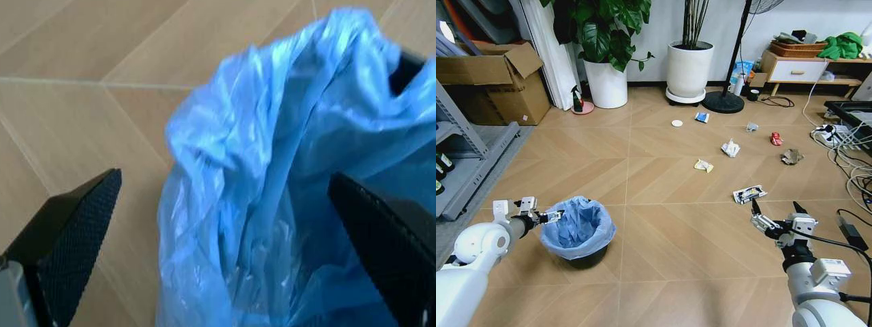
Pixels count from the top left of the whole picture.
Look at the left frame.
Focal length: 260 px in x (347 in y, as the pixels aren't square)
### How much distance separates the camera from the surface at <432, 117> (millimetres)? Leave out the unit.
178

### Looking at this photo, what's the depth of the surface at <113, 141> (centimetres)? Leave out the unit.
38.6

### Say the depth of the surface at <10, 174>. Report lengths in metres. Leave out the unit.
0.351

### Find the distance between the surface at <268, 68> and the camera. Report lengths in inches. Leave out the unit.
6.4

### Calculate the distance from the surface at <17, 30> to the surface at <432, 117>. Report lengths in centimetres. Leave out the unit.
55.8

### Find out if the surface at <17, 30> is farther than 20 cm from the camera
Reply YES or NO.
YES

